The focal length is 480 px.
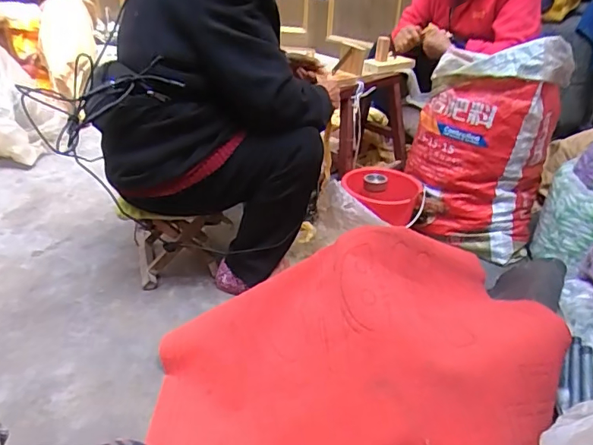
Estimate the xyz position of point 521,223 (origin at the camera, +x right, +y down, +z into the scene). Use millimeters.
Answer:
(633, 3, 1359)

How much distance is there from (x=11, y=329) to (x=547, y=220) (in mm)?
1358

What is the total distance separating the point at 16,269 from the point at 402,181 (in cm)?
104.3

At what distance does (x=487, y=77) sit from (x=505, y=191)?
0.310 meters

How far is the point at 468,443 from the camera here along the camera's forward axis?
696 millimetres

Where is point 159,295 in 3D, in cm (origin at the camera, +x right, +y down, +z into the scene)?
(-32.9, 17.4, 115.7)

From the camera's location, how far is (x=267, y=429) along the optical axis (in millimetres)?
825

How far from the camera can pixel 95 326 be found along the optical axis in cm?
105.3

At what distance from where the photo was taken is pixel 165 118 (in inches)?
38.35

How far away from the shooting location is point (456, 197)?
1.358 meters

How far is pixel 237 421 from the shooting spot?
0.859m

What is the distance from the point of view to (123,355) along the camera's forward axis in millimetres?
986

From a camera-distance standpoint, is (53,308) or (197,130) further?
(53,308)

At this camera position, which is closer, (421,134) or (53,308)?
(53,308)

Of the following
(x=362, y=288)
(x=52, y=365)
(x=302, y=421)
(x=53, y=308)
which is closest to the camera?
(x=302, y=421)

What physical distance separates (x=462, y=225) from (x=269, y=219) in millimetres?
601

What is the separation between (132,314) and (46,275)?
282mm

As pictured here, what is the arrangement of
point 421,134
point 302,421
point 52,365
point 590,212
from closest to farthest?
point 302,421
point 52,365
point 590,212
point 421,134

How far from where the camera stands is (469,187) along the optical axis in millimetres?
1343

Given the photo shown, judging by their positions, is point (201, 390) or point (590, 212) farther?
point (590, 212)

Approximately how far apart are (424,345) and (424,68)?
122.1 centimetres

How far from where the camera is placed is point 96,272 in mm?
1191

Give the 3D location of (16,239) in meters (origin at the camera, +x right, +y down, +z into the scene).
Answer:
(-0.766, 0.047, 1.320)
